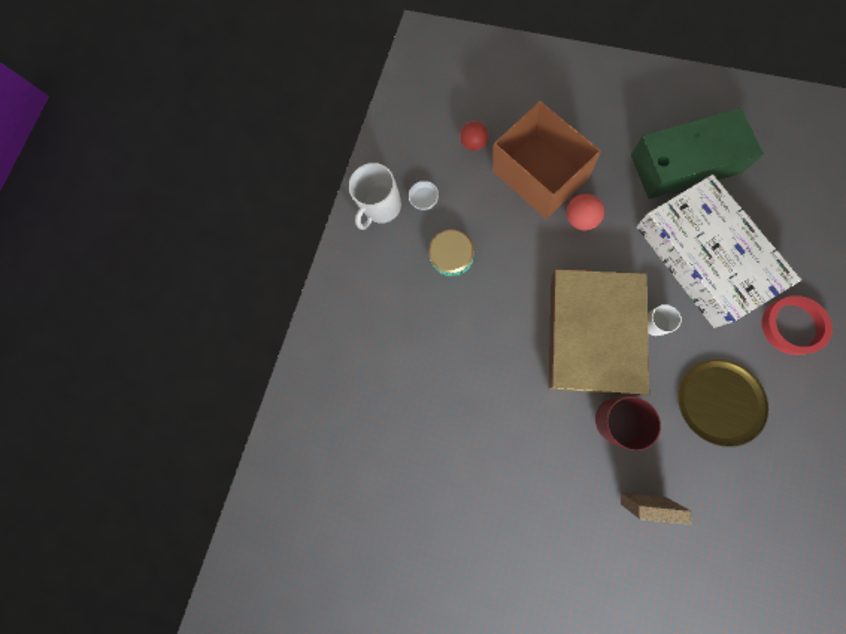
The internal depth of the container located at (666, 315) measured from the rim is 5 centimeters.
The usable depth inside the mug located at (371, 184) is 9 centimeters.
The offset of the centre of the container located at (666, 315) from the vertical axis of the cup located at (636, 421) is 18 centimeters.
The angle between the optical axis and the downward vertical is 12 deg.
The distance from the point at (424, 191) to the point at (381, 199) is 9 centimeters.
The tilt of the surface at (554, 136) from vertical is 0 deg.
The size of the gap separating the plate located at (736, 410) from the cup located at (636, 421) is 6 centimeters.
